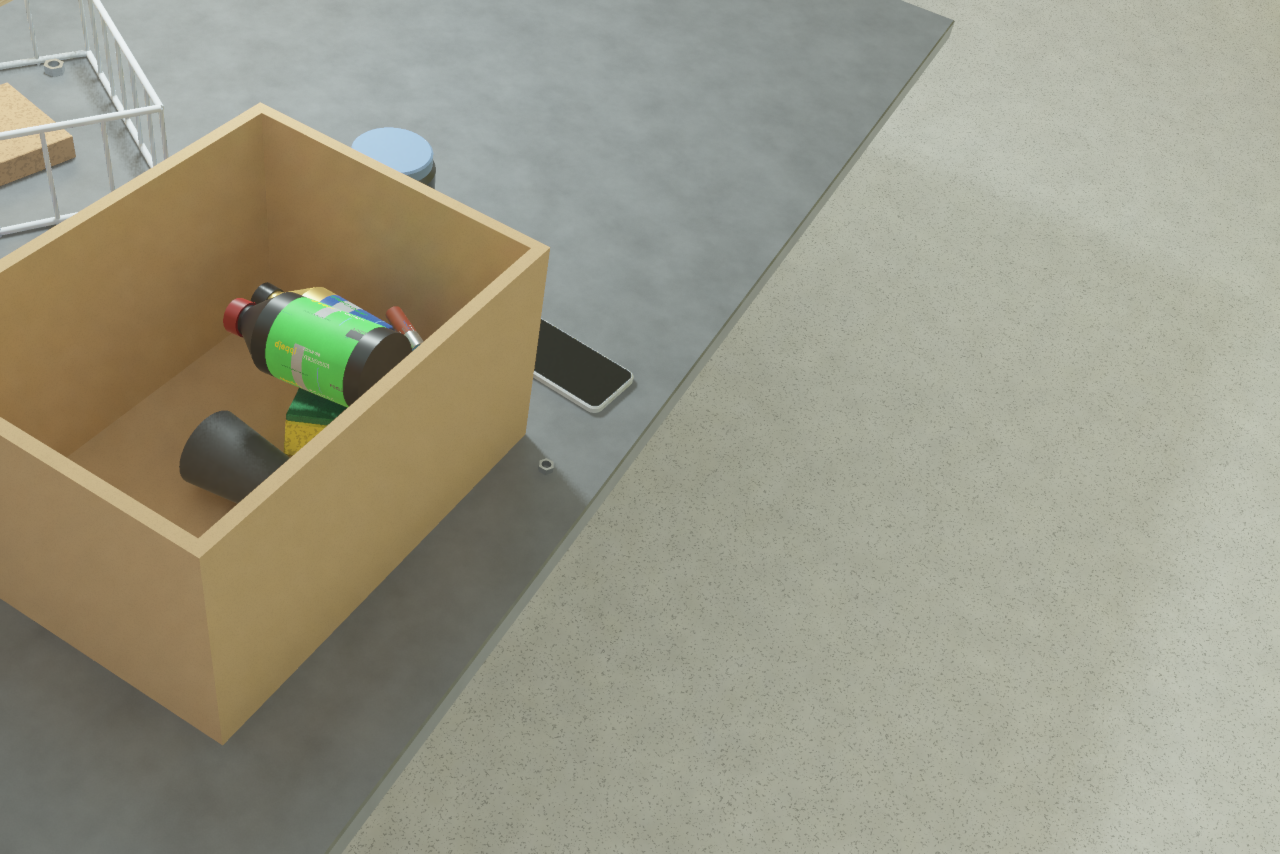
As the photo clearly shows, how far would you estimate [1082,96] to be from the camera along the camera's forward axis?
3140 mm

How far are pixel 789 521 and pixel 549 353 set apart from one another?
85.5cm

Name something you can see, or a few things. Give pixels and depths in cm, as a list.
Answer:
- battery [403, 326]: 112.8 cm
- phone [577, 370]: 132.2 cm

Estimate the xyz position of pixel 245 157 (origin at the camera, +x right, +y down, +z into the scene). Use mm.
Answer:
(-341, -233, 1186)

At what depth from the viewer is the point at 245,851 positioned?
37.40 inches

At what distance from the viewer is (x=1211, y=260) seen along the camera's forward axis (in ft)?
9.05

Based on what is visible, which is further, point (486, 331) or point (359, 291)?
point (359, 291)

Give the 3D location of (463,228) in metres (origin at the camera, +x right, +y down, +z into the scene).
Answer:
(-0.146, -0.164, 1.132)

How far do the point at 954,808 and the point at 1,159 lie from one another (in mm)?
1367

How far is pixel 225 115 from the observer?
1.53 metres

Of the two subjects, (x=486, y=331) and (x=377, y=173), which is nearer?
(x=486, y=331)

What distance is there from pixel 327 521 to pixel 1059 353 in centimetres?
180.1

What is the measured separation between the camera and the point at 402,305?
1.23 meters

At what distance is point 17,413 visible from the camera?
3.547 feet

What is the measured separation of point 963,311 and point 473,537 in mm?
1568

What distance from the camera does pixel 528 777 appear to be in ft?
5.67

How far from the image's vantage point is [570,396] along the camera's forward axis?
51.13 inches

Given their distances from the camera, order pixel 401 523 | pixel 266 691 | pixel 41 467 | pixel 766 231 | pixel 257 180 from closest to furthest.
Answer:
pixel 41 467, pixel 266 691, pixel 401 523, pixel 257 180, pixel 766 231
